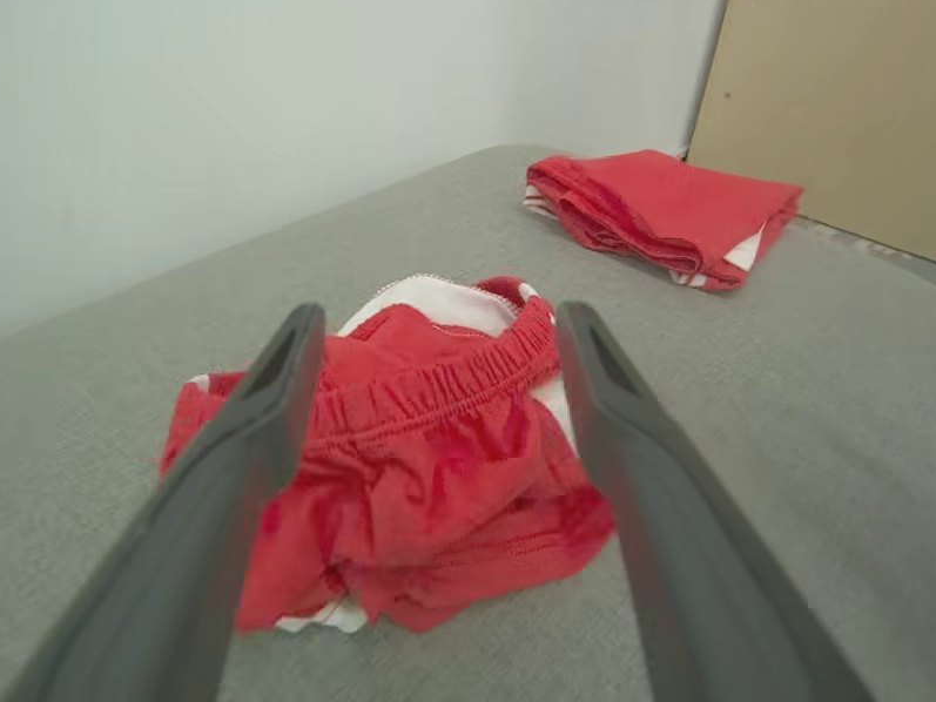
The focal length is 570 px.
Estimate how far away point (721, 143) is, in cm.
128.8
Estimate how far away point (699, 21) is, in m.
1.182
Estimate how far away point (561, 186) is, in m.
0.450
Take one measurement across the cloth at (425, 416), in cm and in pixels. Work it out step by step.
True size: about 14.0 cm
Edges: (425, 276), (425, 630)
Size in the image = 630 - 276 = 354 px
